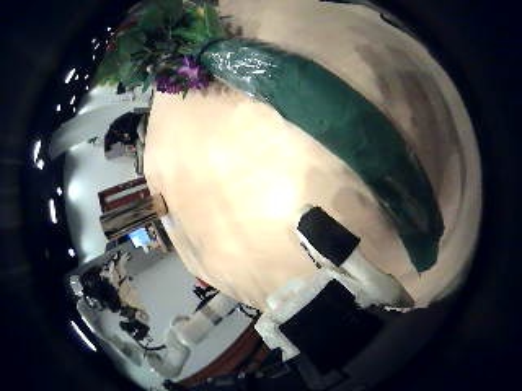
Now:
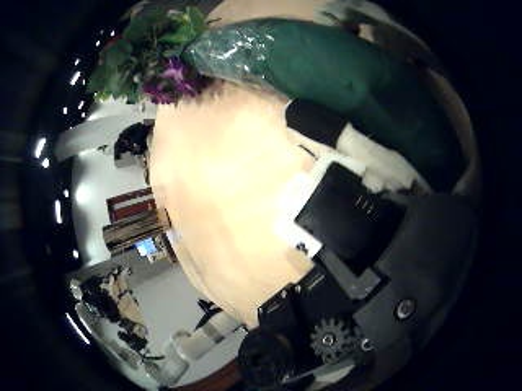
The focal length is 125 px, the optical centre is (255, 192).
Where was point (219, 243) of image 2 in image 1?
[221, 222]
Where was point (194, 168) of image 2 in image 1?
[198, 154]
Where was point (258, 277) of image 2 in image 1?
[257, 250]
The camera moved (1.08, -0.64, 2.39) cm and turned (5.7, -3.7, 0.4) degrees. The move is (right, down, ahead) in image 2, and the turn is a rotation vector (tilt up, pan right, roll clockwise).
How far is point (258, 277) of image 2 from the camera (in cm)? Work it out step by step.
Match in image 1: (257, 250)
Lens distortion: too large to triangulate
Depth by eye ~ 14.2 cm
